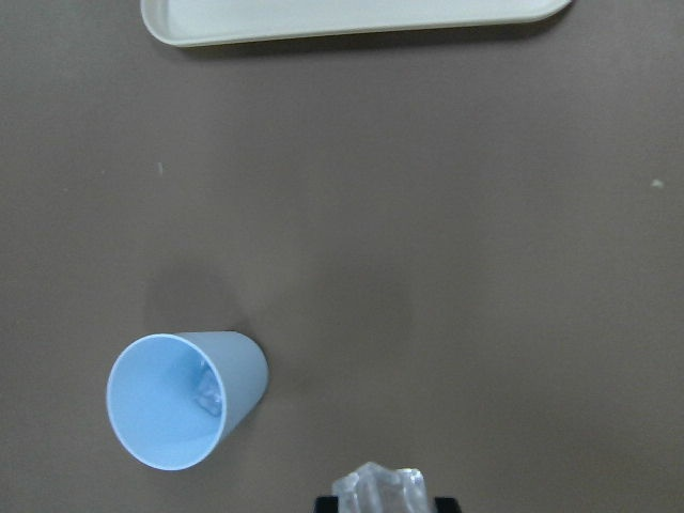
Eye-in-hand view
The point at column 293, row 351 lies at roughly 0.343 metres from the camera.
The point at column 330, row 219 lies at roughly 0.338 metres from the camera.
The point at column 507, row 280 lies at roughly 0.308 metres from the camera.
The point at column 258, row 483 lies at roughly 0.347 metres from the camera.
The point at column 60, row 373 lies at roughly 0.393 metres from the camera.
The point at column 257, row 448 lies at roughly 0.348 metres from the camera.
